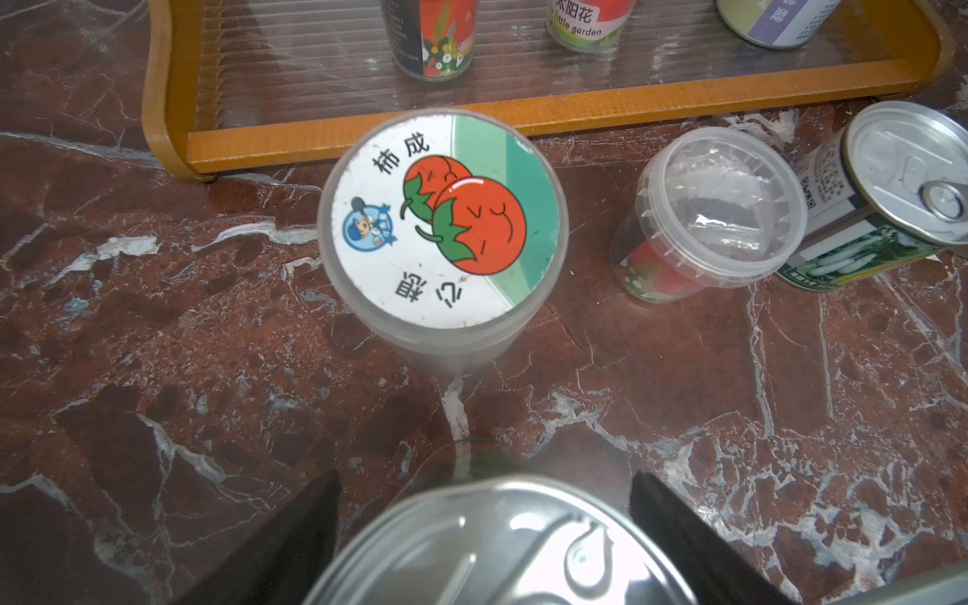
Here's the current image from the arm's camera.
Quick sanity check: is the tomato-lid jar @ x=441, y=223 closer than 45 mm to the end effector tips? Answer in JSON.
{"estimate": false}

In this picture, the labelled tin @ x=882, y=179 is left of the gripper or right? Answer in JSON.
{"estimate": "right"}

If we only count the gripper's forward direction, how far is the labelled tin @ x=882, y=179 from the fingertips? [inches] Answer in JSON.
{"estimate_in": 4}

